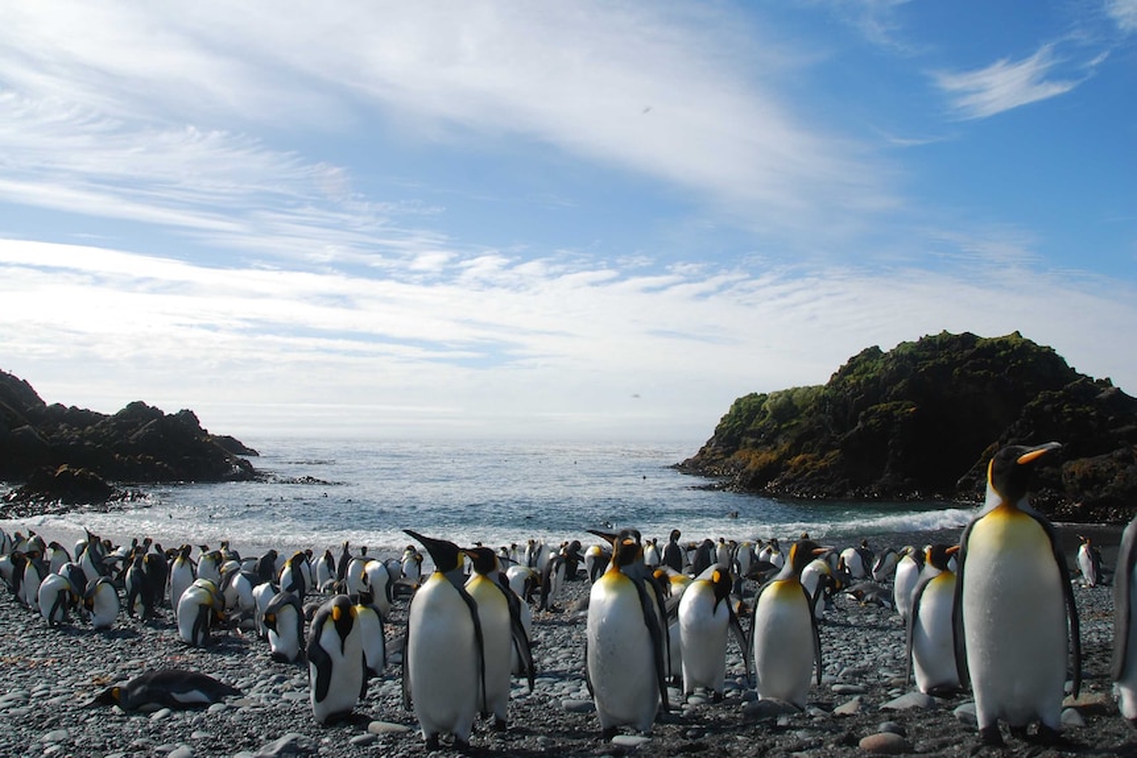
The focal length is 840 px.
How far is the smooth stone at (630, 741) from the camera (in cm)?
546.5
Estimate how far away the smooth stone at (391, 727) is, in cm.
644.1
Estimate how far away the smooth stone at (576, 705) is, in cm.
703.1
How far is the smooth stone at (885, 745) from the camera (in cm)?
458.2
